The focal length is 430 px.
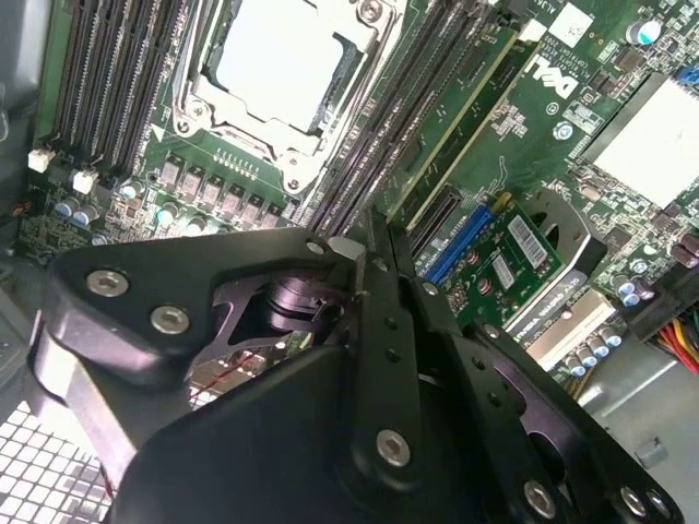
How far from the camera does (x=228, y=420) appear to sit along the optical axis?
0.211 ft

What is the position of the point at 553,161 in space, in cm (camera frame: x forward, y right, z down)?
(19.8, 9.4, -4.5)

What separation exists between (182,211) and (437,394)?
17.2 centimetres

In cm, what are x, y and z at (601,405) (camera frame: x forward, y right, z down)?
(24.6, 14.6, 8.4)

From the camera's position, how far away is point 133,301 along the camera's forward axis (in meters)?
0.072

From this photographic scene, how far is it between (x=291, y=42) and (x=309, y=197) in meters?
0.070

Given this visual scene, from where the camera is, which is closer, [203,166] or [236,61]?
[236,61]

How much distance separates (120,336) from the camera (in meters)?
0.066

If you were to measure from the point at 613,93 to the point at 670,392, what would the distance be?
0.150 m

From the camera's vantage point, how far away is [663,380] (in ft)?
0.723

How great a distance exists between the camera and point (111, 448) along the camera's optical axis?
6.5cm

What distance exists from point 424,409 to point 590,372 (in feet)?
0.717

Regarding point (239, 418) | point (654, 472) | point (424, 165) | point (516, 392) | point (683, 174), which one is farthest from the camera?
point (654, 472)

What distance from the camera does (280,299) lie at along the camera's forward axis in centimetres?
11.3

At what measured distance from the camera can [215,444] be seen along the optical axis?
0.060m

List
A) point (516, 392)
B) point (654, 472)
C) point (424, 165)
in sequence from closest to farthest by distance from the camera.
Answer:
point (516, 392)
point (424, 165)
point (654, 472)

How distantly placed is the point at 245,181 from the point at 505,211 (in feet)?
0.400

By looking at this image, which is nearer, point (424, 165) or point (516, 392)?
point (516, 392)

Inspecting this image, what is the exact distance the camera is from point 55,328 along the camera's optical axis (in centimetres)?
6.9

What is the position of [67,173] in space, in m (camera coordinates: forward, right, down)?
(0.193, -0.126, -0.039)

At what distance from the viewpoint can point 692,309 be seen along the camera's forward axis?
0.686ft

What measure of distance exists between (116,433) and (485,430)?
0.199 feet

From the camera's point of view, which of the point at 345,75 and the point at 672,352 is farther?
the point at 672,352
